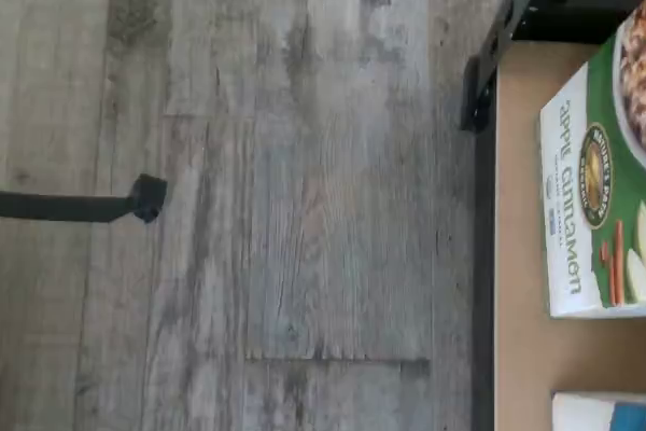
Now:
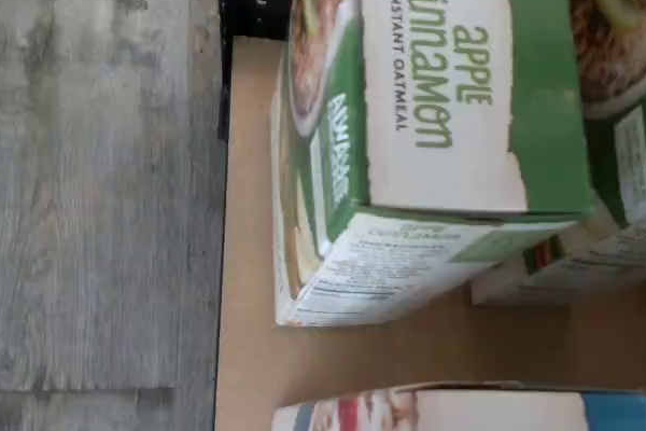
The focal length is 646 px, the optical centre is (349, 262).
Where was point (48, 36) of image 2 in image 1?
[304, 37]
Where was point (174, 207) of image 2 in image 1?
[422, 196]
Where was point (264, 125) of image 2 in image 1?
[530, 126]
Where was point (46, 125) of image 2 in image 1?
[309, 123]
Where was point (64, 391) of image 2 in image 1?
[339, 360]
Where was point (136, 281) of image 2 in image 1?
[392, 265]
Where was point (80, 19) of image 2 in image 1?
[331, 19]
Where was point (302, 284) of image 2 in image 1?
[635, 301]
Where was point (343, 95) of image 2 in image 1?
out of view
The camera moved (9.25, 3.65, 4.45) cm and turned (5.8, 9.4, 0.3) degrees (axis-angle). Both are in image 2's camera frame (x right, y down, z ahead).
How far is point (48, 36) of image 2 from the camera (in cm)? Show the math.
In image 1: (304, 37)
Lens distortion: small
Without the rotation = (304, 37) rotated by (-5.8, -9.4, -0.3) degrees = (197, 104)
Parallax in x = 197 − 48 = 149 px
Pixels from centre = 197 − 349 = -152 px
Depth = (focal length × move right − pixels from centre × move ahead) ÷ parallax = (646 × 9.25 − (-152) × 4.45) ÷ 149 = (5975.5 − (-676.4)) ÷ 149 = 6651.9 ÷ 149 = 44.6 cm
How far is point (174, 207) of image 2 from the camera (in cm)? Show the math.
In image 1: (422, 196)
Lens distortion: small
Without the rotation = (422, 196) rotated by (-5.8, -9.4, -0.3) degrees = (315, 262)
Parallax in x = 315 − 174 = 141 px
Pixels from centre = 315 − 349 = -34 px
Depth = (focal length × move right − pixels from centre × move ahead) ÷ parallax = (646 × 9.25 − (-34) × 4.45) ÷ 141 = (5975.5 − (-151.3)) ÷ 141 = 6126.8 ÷ 141 = 43.5 cm
